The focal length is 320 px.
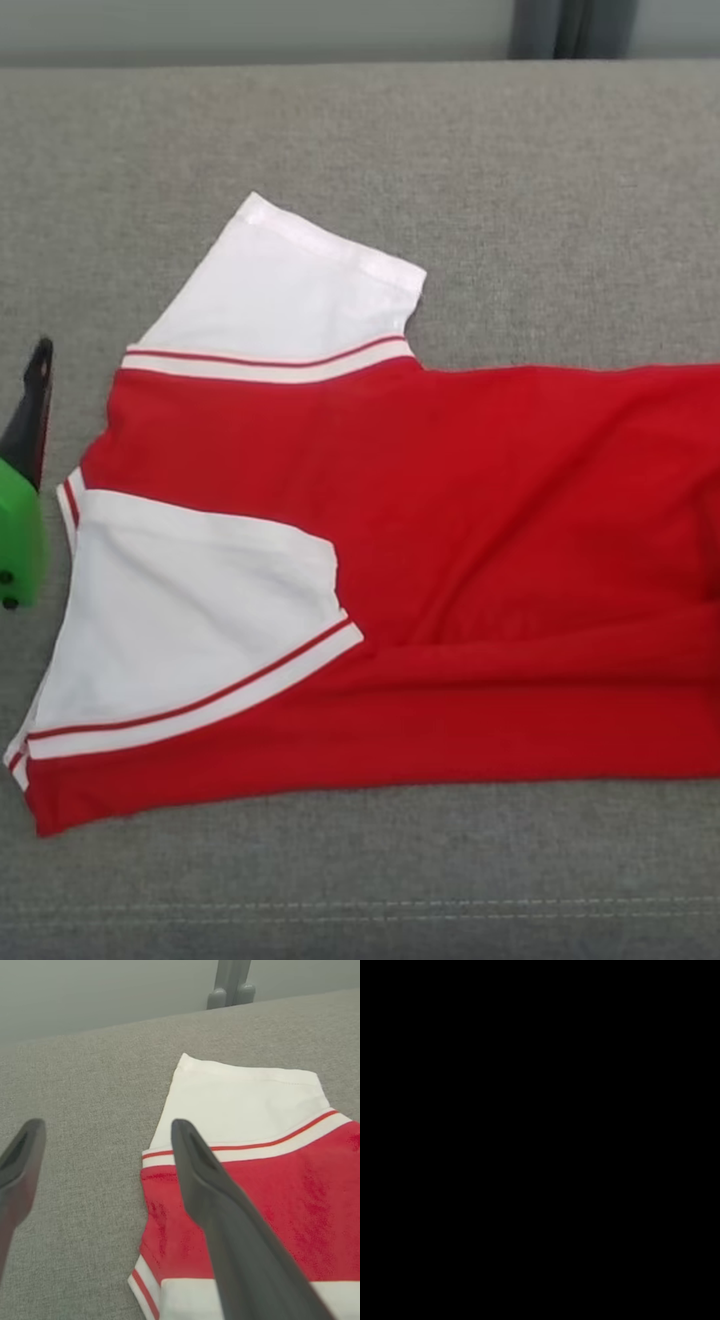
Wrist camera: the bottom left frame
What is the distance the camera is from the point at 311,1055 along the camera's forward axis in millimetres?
346

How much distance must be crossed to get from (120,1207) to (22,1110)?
13.4 centimetres

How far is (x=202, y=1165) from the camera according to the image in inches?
3.50

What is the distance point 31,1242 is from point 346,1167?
217mm

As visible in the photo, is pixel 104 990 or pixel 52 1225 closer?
pixel 52 1225

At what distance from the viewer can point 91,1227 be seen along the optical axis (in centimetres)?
21.1

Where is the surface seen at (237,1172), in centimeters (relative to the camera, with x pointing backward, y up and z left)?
(-23.8, -2.2, -3.8)

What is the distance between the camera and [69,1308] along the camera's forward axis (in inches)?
7.18

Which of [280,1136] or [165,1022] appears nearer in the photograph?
[280,1136]

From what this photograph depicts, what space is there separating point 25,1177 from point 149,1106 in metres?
0.210

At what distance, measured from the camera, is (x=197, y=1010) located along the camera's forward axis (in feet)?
2.354

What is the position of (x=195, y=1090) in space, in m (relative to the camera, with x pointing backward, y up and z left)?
(-0.294, 0.045, -0.014)

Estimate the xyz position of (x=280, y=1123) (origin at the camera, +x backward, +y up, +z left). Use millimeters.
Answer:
(-275, 14, -77)

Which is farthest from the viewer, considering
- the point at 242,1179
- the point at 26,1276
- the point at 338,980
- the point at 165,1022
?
the point at 338,980

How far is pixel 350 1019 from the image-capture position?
0.403 meters

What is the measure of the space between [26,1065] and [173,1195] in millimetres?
221

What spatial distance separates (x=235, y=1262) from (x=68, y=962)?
62.2cm

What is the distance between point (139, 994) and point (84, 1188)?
53.4 centimetres

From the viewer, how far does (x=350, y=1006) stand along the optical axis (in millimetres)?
434

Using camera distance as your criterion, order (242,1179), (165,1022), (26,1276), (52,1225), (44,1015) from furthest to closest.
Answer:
(44,1015)
(165,1022)
(242,1179)
(52,1225)
(26,1276)

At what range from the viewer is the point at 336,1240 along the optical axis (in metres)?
0.217

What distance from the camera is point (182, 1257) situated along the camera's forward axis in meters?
0.198

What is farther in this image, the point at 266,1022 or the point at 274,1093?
the point at 266,1022
